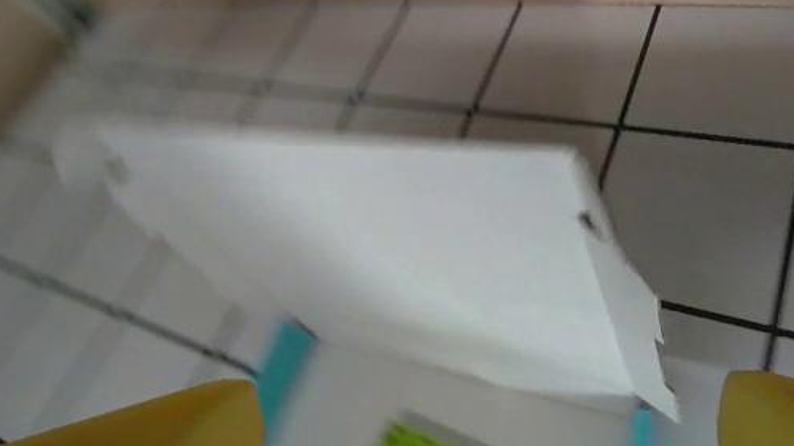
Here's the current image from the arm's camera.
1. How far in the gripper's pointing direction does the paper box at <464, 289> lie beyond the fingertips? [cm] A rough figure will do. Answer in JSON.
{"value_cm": 12}
